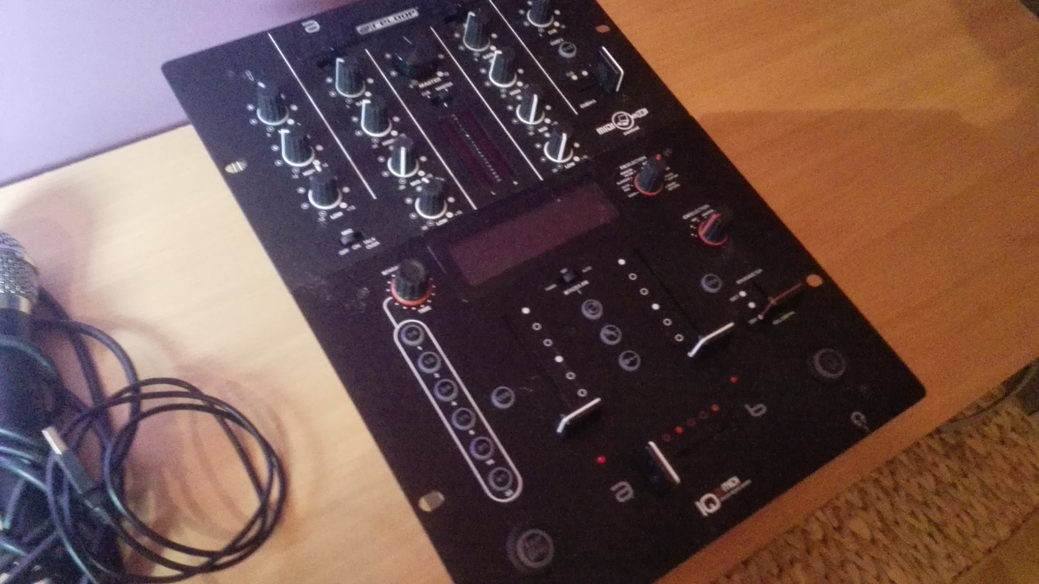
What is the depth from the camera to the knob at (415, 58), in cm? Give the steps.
Edges: (396, 69), (434, 49)
True size across the view ≈ 2.5 cm
Size in the image = √((434 − 396)² + (69 − 49)²) = 43 px
Focal length ≈ 770 px
Distance from the camera = focal length × true size / size in the image = 770 × 2.5 / 43 = 44.8 cm
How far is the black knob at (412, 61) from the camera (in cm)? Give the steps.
Edges: (397, 71), (435, 51)
True size across the view ≈ 2.5 cm
Size in the image = √((435 − 397)² + (71 − 51)²) = 43 px
Distance from the camera = focal length × true size / size in the image = 770 × 2.5 / 43 = 44.8 cm
